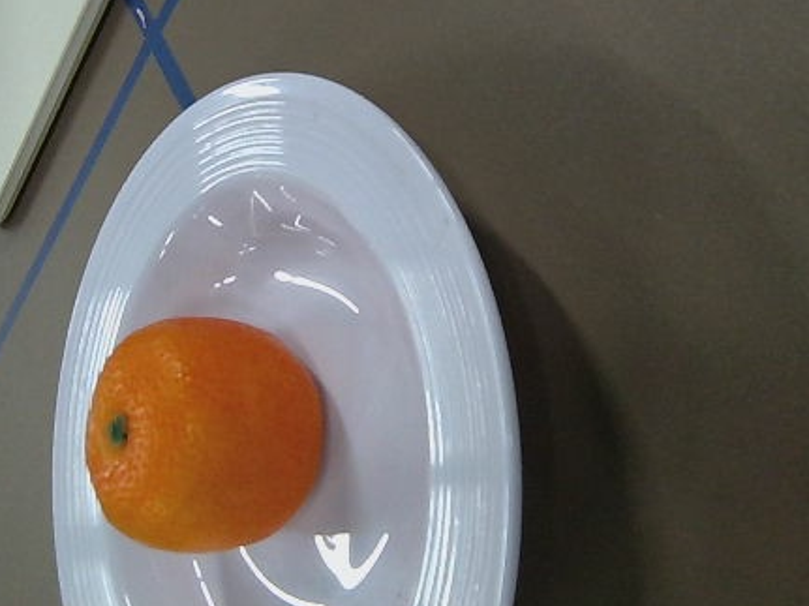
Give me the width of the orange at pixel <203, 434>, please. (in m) 0.070 metres
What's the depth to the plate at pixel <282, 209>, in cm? 26.4 centimetres
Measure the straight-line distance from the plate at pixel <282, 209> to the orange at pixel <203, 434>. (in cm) 7.2 centimetres
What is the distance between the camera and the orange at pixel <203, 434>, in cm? 23.1 centimetres
